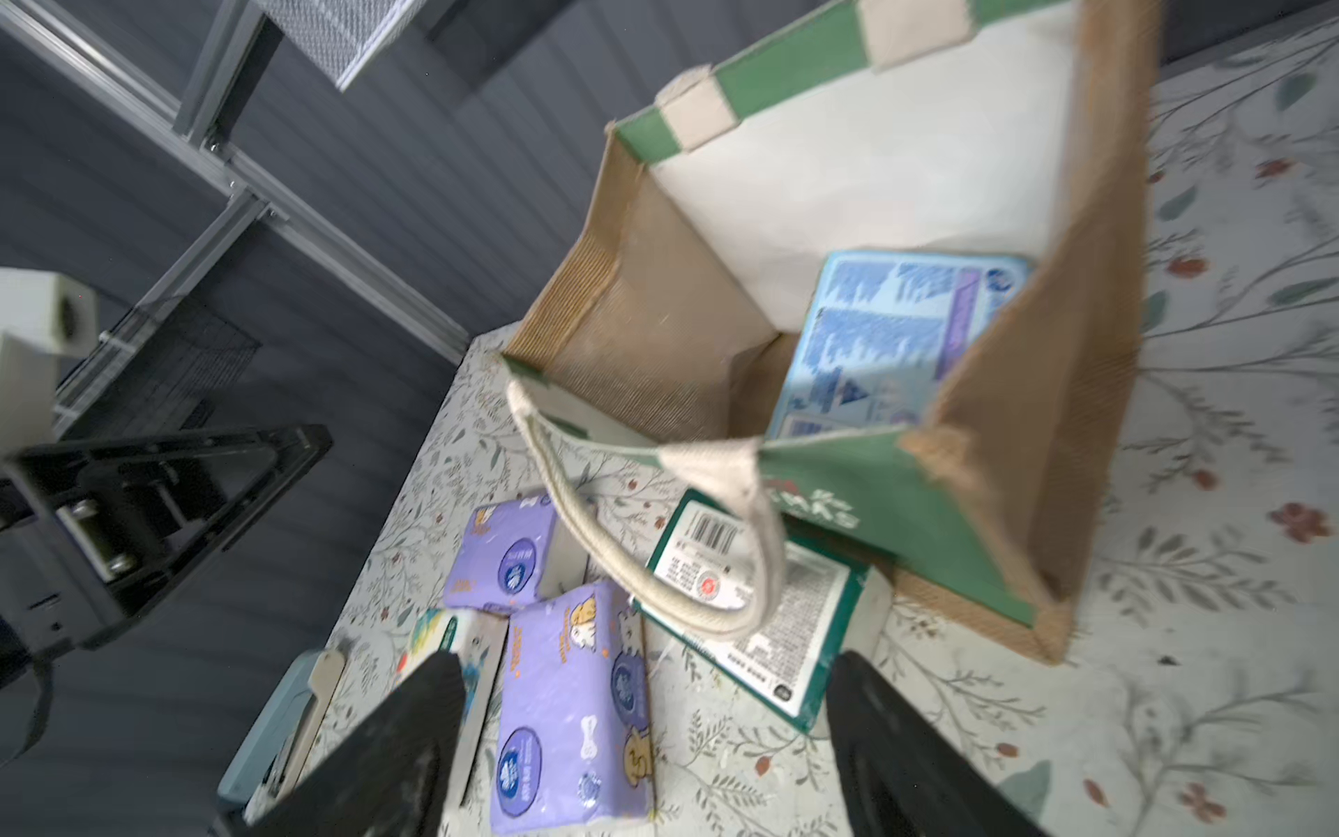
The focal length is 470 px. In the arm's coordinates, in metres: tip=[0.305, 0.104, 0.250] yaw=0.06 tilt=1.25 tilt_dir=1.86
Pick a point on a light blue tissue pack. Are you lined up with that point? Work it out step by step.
Light blue tissue pack: at (899, 312)
Spot straight below the gripper: (909, 786)
Gap right in the picture ≈ 0.079 m (measured parallel to the ground, though from here the point appears left of the landing spot)
Gap up in the picture ≈ 0.171 m
Picture right, in the arm's axes = (cos(yaw), sin(yaw)) = (cos(0.06), sin(0.06)) = (0.998, 0.060)
Picture up, in the arm's axes = (-sin(yaw), cos(yaw)) = (-0.060, 0.998)
Move = gap right × picture right + gap up × picture up = 0.079 × (0.998, 0.060) + 0.171 × (-0.060, 0.998) = (0.069, 0.175) m
New position = tip + move = (0.305, 0.104) + (0.069, 0.175) = (0.374, 0.279) m
Length of the move = √(0.069² + 0.175²) = 0.188 m
Lined up (within 0.02 m)? 0.188 ≥ 0.02, so no
